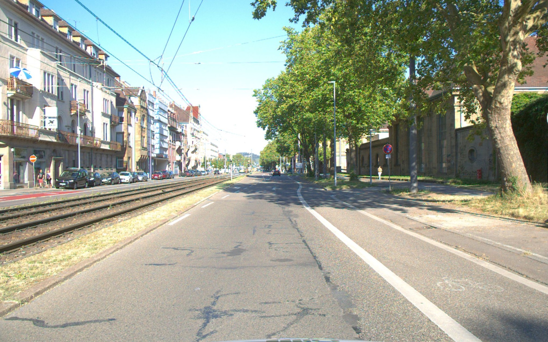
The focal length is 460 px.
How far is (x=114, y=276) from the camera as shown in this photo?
6.59 m

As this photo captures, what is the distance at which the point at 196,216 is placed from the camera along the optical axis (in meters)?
15.2

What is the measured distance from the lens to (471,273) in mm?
7211

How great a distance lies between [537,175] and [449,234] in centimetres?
2337

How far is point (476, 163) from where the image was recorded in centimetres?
3975

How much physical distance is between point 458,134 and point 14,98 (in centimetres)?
4077

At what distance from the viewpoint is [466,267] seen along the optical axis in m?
7.65

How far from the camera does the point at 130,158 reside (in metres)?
79.2

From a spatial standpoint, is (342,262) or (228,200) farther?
(228,200)

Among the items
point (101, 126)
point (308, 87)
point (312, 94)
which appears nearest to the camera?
point (312, 94)

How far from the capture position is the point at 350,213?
1733 centimetres

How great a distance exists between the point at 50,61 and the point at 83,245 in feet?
144

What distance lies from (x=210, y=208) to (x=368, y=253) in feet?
35.2

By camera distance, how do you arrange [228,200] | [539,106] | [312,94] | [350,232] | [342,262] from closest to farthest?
1. [342,262]
2. [350,232]
3. [228,200]
4. [539,106]
5. [312,94]

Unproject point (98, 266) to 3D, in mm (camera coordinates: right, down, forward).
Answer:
(-2810, 1463, 7193)

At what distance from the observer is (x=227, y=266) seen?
7.29 m

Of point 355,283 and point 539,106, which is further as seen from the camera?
point 539,106

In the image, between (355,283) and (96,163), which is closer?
(355,283)

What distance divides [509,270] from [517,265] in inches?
18.6

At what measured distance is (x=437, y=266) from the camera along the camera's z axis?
301 inches

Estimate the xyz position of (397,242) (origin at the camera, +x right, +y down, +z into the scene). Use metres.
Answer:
(2.63, 1.58, 10.21)

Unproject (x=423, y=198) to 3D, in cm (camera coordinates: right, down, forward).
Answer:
(712, 144, 2268)

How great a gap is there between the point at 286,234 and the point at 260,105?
65.4 meters
